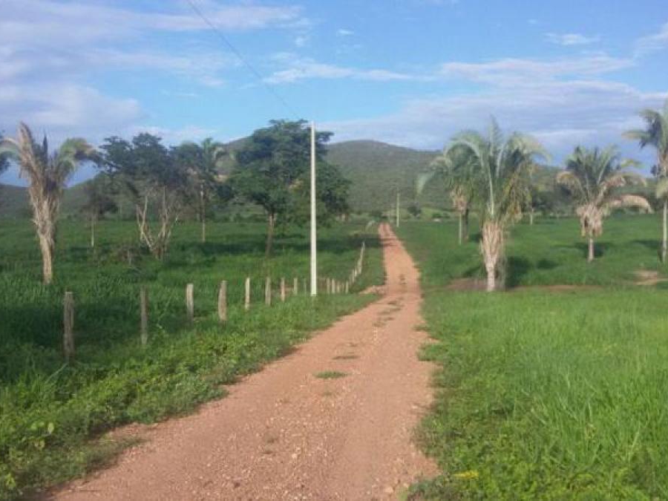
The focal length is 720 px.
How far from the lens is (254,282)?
28749 mm

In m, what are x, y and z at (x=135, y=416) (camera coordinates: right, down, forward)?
(-2.04, 1.70, 7.34)

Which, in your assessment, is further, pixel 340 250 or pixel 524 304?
pixel 340 250

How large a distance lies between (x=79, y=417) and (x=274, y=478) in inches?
93.0

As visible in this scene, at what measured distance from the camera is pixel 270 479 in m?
5.58

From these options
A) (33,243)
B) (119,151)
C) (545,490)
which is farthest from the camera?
(33,243)

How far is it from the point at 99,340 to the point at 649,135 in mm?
31260

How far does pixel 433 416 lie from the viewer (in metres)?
7.37

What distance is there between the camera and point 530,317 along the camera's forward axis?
1370cm

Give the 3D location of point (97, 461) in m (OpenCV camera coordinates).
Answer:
(-1.99, 1.77, 5.98)

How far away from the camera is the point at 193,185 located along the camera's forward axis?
4139 centimetres

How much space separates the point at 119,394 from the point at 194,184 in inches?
1359

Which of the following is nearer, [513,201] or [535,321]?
[535,321]

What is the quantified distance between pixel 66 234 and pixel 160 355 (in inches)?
1877

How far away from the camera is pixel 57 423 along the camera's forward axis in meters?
6.64

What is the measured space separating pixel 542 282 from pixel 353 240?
98.5ft

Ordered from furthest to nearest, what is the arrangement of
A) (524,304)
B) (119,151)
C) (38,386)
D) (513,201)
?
(119,151) > (513,201) > (524,304) > (38,386)

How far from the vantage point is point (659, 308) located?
1720 cm

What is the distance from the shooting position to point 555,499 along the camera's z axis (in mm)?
4614

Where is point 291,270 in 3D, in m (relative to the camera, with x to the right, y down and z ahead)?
(-2.07, 0.97, 34.74)

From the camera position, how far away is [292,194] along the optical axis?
39429 mm

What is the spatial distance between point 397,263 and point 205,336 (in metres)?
32.6

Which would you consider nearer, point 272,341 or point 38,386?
point 38,386
